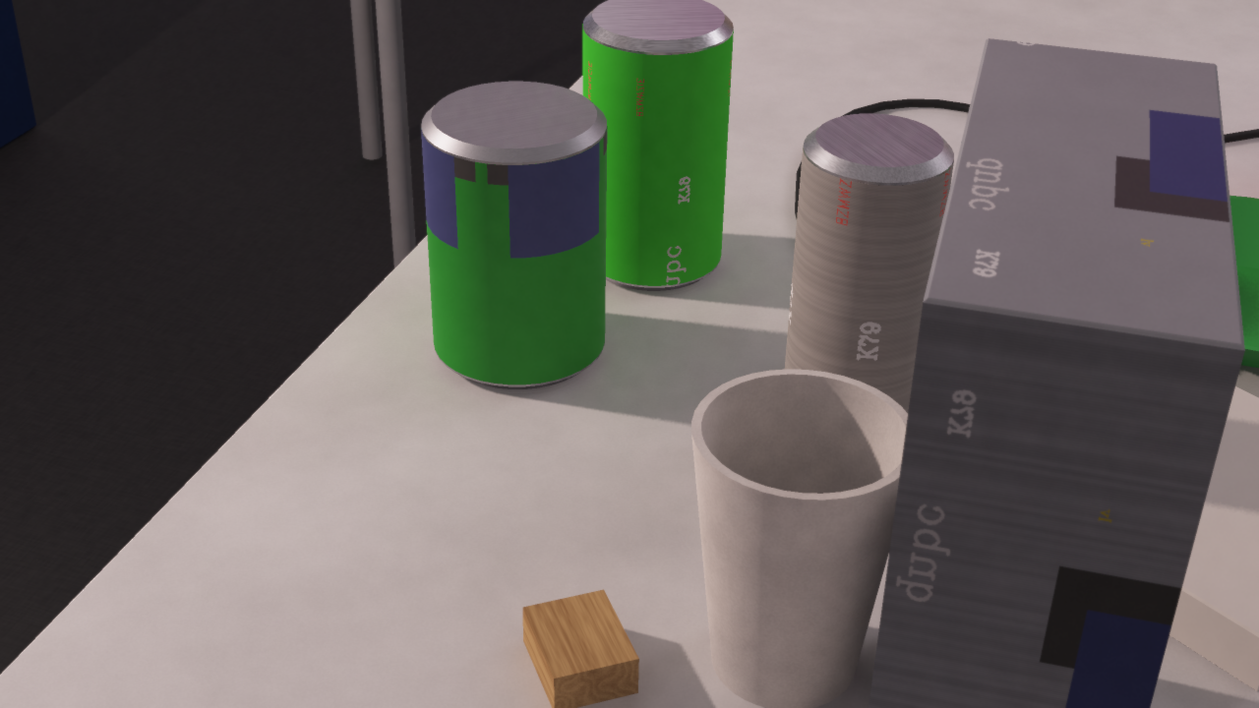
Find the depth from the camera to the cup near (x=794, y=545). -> 46.1 cm
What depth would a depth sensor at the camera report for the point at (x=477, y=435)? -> 63.4 cm
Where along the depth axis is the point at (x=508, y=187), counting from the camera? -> 60.7 cm
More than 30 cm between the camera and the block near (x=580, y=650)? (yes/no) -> yes
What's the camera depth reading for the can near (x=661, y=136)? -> 68.7 cm
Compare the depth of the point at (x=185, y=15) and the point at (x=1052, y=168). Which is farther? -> the point at (x=185, y=15)
